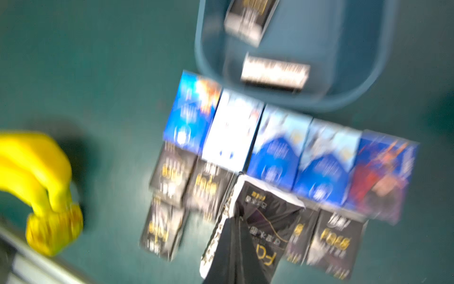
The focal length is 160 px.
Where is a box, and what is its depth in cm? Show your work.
Position in the image: (284, 126)
Opposite edges: (255, 140), (301, 154)
Size in pixels = √((301 - 255)² + (154 - 140)²) = 48 px
Physical size ≈ 5.1 cm
Distance = focal length · physical size / size in pixels = 160 · 5.1 / 48 = 17.0 cm
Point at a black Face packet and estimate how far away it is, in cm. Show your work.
Position in the image: (338, 233)
Opposite edges: (312, 237), (357, 251)
Size in pixels = √((357 - 312)² + (251 - 237)²) = 47 px
Physical size ≈ 5.6 cm
Distance = focal length · physical size / size in pixels = 160 · 5.6 / 47 = 19.1 cm
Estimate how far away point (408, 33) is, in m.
0.192
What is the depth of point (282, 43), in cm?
20.5
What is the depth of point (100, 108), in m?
0.239
